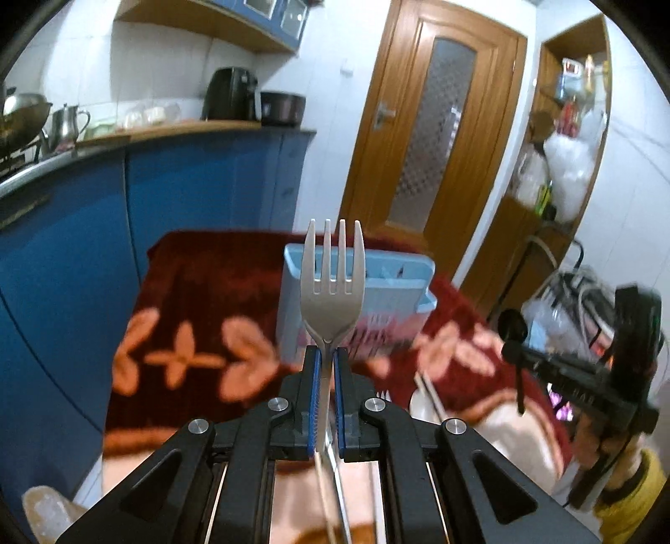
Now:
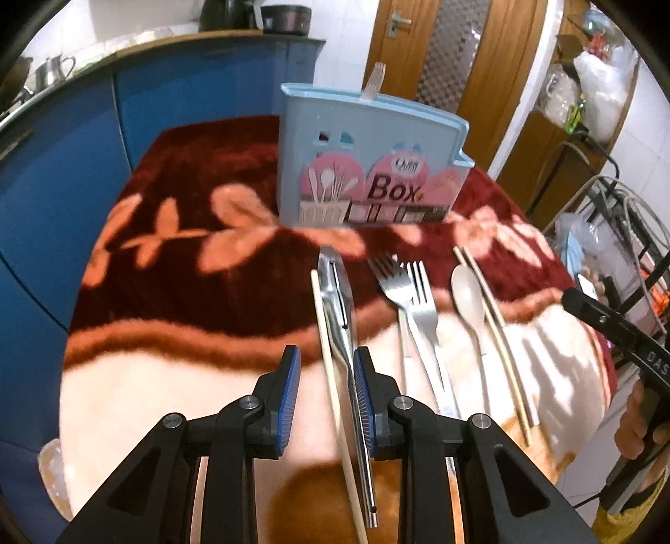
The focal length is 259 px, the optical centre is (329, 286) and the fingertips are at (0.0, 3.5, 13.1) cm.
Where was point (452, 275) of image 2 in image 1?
[411, 400]
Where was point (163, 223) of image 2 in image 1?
[182, 345]
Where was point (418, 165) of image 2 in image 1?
[389, 318]
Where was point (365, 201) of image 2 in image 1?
[347, 345]
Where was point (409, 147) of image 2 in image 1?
[382, 308]
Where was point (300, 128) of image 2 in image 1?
[299, 299]
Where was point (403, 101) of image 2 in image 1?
[380, 257]
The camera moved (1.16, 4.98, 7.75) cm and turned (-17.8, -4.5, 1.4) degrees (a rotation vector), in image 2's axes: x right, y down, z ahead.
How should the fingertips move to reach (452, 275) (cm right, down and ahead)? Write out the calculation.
Same point in image 1: (411, 400)
Lens distortion: too large to triangulate
Depth by eye ≈ 19.8 cm
Right of the camera ≈ 10.3 cm
Down from the camera ≈ -0.9 cm
Offset = (right, down, depth) - fingertips = (10.3, -0.9, 19.8) - (0.0, 3.5, 13.1) = (10.3, -4.4, 6.7) cm
Between the fingers? no
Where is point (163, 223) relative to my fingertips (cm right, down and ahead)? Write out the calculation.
Same point in image 1: (182, 345)
Lens distortion: too large to triangulate
Depth by eye ≈ 21.6 cm
Right of the camera ≈ -16.7 cm
Down from the camera ≈ -6.3 cm
Offset = (right, down, depth) - fingertips = (-16.7, -6.3, 21.6) - (0.0, 3.5, 13.1) = (-16.7, -9.8, 8.5) cm
Between the fingers? no
